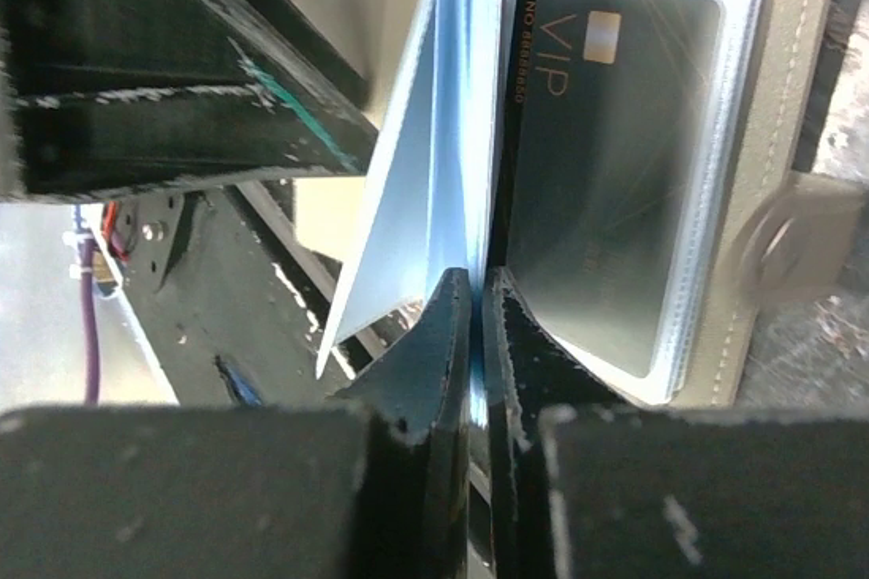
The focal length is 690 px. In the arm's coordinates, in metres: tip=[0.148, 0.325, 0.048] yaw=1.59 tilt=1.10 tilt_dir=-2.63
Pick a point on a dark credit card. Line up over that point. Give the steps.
Dark credit card: at (608, 81)
Where the gripper would land: (544, 274)
Offset right in the picture ~ 0.022 m
Offset up in the picture ~ 0.044 m
Picture right, in the arm's axes = (cos(yaw), sin(yaw)) = (cos(1.59), sin(1.59)) = (-0.019, 1.000)
Picture up, in the arm's axes = (-sin(yaw), cos(yaw)) = (-1.000, -0.019)
Move = offset right * picture right + offset up * picture up = 0.022 * (-0.019, 1.000) + 0.044 * (-1.000, -0.019) = (-0.044, 0.021) m
Goal = tip + move = (0.148, 0.325) + (-0.044, 0.021) = (0.104, 0.346) m
Distance to move = sqrt((-0.044)**2 + 0.021**2) = 0.049 m
Lined up already (within 0.02 m)? 0.049 >= 0.02, so no
